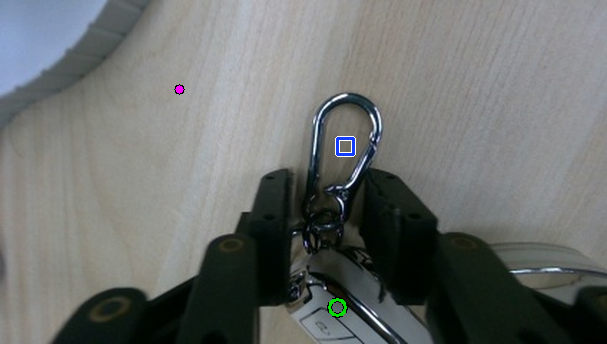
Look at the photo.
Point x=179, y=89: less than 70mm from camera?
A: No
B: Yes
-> A: No
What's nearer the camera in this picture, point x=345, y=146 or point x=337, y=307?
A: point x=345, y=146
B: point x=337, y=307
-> B: point x=337, y=307
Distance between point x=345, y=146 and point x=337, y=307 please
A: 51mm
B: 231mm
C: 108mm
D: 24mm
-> A: 51mm
